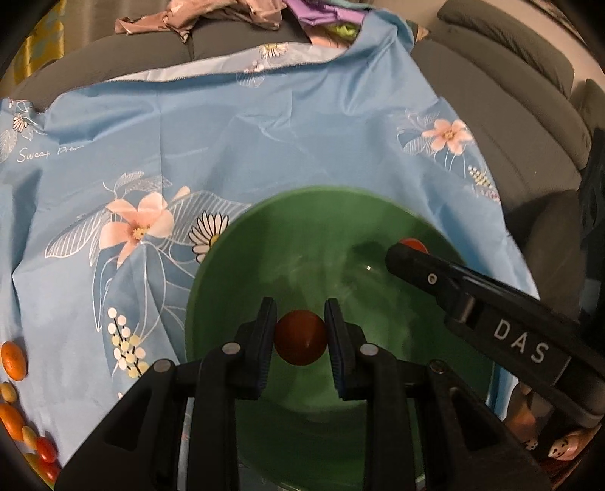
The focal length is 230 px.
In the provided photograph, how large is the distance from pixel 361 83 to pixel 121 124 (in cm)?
51.2

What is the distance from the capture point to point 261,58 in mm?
341

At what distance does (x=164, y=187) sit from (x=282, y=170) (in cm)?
14.9

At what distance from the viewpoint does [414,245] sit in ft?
0.448

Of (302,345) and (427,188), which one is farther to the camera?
(427,188)

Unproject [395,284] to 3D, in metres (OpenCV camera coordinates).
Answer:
(0.080, 0.032, 0.188)

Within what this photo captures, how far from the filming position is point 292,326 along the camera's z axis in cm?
10.4

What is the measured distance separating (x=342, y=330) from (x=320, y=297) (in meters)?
0.096

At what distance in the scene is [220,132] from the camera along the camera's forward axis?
0.298 metres

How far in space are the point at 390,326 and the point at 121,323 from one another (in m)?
0.207

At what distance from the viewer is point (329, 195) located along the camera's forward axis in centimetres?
17.2

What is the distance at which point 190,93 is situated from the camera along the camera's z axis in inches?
13.38

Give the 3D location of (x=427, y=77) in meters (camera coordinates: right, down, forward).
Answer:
(0.323, -0.443, 0.420)

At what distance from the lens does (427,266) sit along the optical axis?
10.0cm

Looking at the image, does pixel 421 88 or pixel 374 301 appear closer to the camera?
pixel 374 301

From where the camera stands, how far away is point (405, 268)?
0.371 ft

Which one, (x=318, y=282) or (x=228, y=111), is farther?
(x=228, y=111)

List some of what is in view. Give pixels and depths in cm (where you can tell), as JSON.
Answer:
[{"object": "grey sofa", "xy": [503, 98]}, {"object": "red tomato", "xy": [300, 343], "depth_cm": 10.1}, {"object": "light blue flowered cloth", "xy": [265, 132], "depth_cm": 31.6}, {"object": "green bowl", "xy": [235, 272]}]
